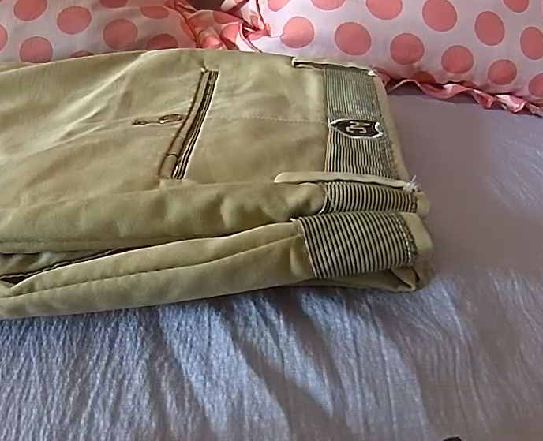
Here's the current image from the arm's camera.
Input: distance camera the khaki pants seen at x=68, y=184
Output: It's about 18.1 cm away.
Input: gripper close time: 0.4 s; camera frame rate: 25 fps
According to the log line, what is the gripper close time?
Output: The gripper close time is 0.4 s.
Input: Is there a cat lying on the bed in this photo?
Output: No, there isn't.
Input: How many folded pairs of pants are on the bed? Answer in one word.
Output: One
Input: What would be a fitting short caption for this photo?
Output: Folded khaki pants on a bed
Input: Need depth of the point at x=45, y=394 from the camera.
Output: 12.2 cm.
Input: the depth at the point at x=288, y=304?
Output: It's about 15.8 cm away.
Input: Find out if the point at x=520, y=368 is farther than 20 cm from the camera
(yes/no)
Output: no
